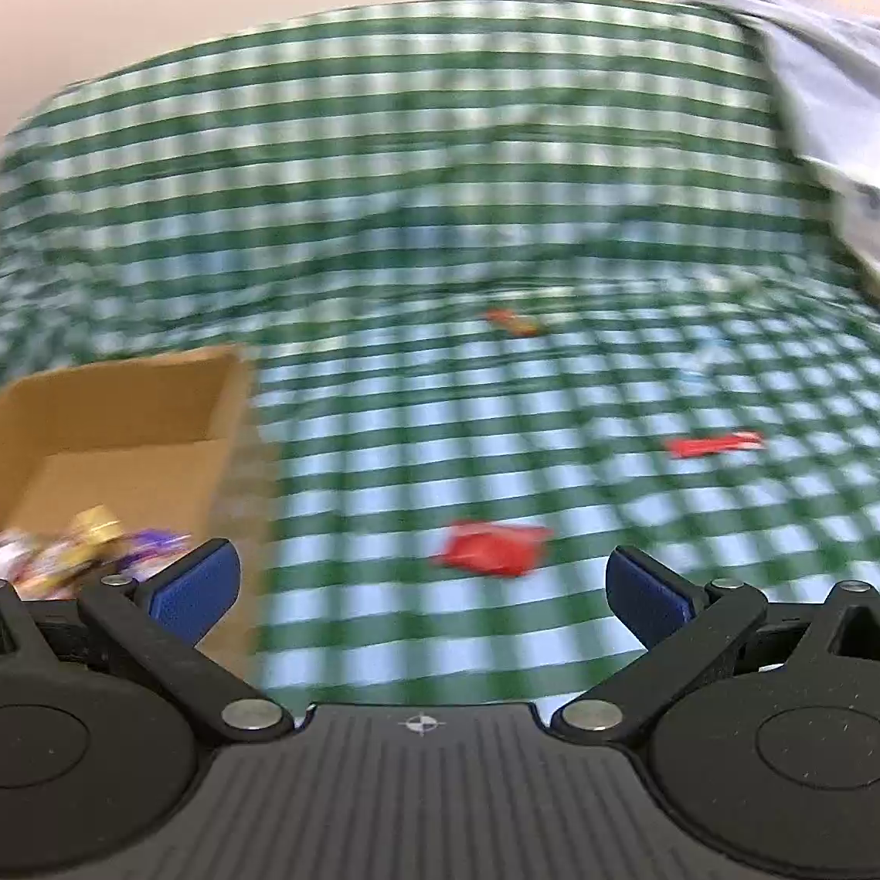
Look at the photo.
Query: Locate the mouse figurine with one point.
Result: I can't see the mouse figurine here.
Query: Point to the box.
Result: (120, 396)
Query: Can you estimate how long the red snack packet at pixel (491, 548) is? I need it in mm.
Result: Judging from the image, the red snack packet at pixel (491, 548) is about 80 millimetres long.
